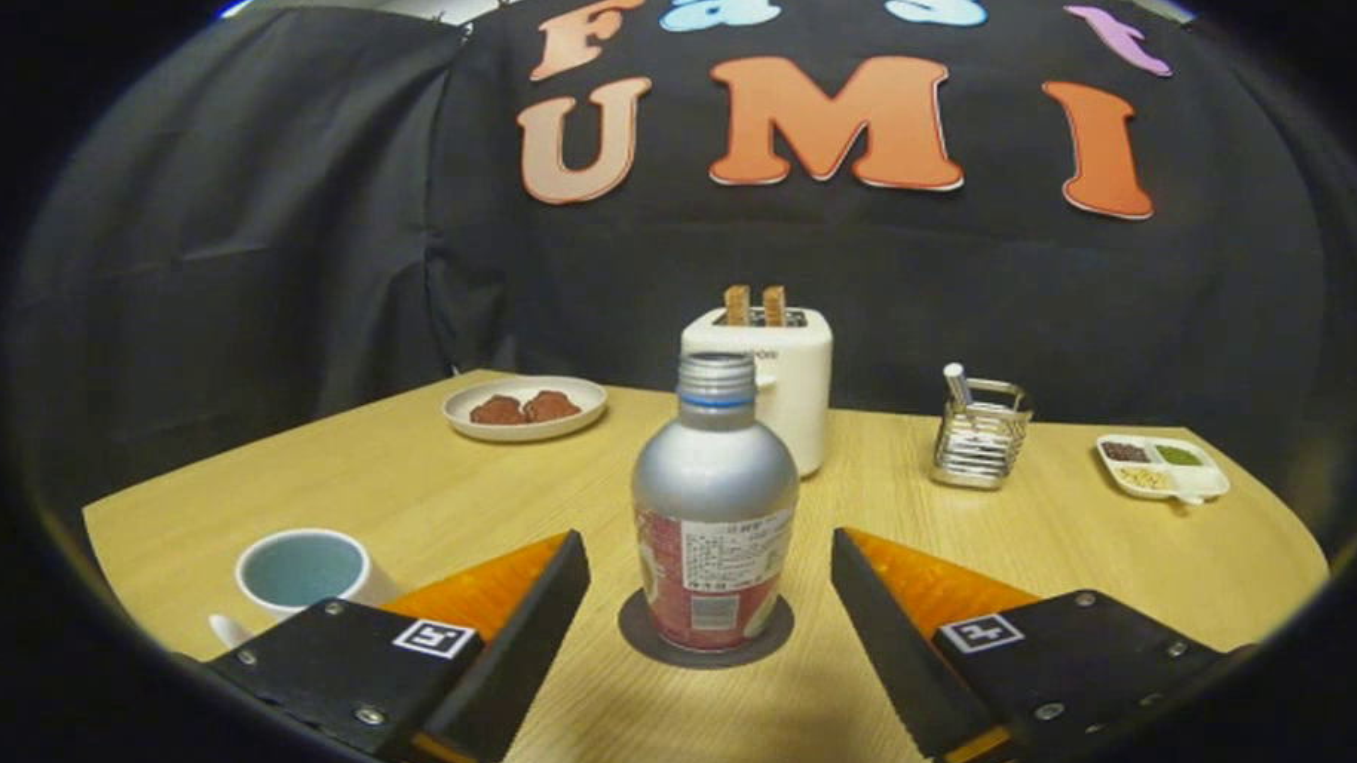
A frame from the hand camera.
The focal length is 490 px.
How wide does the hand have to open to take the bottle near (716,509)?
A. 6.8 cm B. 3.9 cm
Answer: A
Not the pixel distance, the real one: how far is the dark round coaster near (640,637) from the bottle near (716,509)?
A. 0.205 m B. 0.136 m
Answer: B
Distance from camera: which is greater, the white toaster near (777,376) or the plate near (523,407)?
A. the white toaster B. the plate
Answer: B
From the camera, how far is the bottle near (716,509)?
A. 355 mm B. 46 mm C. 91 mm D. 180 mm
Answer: D
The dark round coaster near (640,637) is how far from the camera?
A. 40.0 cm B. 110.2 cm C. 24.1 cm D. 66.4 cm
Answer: C
